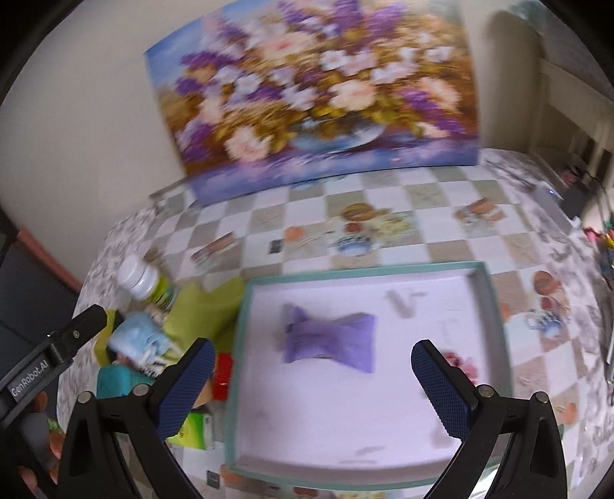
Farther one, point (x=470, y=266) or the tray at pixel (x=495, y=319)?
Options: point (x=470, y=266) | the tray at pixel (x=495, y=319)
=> point (x=470, y=266)
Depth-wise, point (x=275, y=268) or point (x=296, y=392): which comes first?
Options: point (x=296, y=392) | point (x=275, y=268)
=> point (x=296, y=392)
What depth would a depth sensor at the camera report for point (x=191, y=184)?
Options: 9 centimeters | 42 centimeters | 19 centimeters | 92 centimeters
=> 42 centimeters
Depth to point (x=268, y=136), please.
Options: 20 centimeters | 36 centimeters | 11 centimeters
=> 36 centimeters
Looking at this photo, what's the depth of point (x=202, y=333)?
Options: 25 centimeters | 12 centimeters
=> 25 centimeters
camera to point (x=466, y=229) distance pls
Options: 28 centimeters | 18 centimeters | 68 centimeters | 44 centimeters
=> 28 centimeters
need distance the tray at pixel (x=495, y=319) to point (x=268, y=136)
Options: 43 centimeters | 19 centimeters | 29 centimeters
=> 43 centimeters
